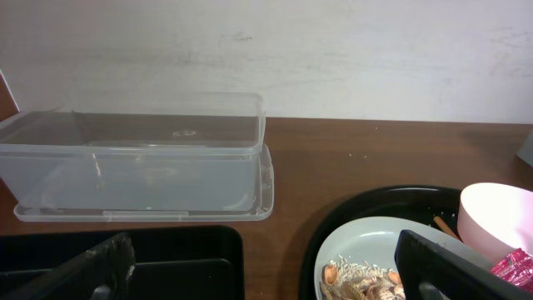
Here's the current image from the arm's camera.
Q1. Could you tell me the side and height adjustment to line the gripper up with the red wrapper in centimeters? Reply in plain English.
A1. I'd say 21.5 centimeters right and 12.4 centimeters down.

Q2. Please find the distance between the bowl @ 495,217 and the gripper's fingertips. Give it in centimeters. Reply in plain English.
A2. approx 37.5 centimeters

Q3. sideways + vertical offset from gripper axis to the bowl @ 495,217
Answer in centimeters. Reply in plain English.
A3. Move 28.5 centimeters right and 15.0 centimeters down.

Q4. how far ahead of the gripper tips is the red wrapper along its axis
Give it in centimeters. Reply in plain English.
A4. Approximately 9.4 centimeters.

